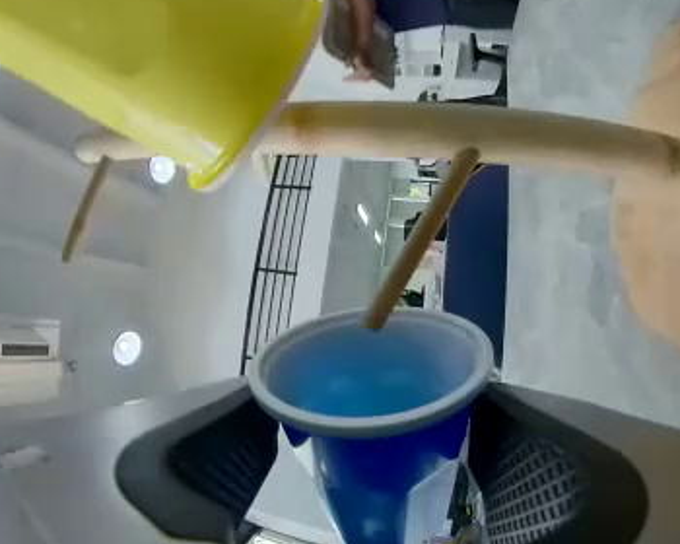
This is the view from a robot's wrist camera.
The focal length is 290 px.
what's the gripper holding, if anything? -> a blue cup
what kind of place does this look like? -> an indoor room, maybe an office or lab
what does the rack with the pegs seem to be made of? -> wood
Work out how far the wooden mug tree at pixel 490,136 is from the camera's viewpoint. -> 8.4 cm
